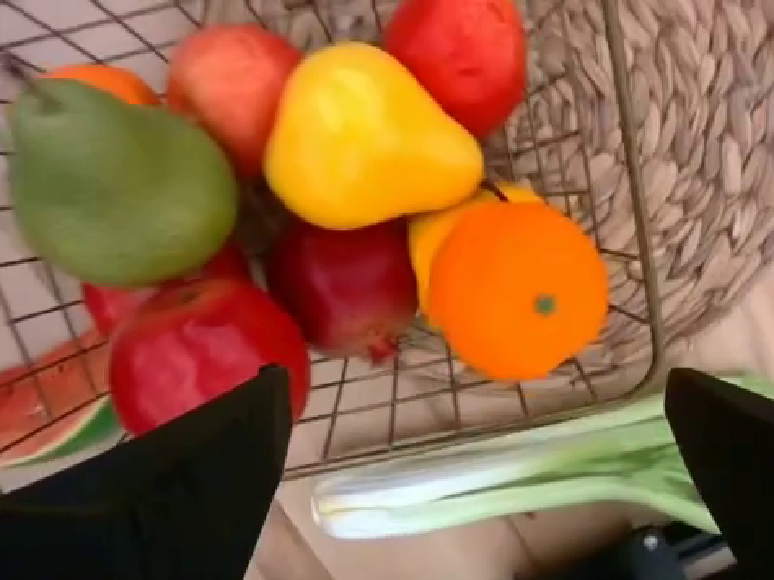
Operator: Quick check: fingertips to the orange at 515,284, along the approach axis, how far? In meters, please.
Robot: 0.088 m ahead.
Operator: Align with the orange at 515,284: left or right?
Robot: That's right.
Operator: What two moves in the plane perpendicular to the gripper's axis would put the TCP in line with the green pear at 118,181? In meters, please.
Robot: You'd move 0.124 m left and 0.028 m up.
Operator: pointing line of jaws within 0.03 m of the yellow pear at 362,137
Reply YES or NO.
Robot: NO
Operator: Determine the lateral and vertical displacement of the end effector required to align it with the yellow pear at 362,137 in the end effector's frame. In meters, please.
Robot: Move 0.040 m left and 0.041 m up.
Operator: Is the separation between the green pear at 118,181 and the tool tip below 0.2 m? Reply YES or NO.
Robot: YES
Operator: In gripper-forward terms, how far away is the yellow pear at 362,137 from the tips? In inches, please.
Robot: Estimated 4.4 in.
